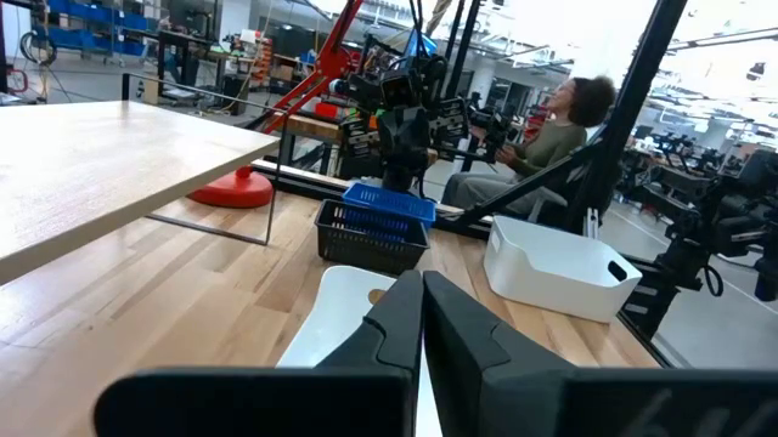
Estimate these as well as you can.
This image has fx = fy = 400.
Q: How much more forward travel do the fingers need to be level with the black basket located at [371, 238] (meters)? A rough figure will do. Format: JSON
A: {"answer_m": 0.40}
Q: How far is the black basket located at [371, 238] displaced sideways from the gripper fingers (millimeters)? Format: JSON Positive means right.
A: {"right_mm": -39}
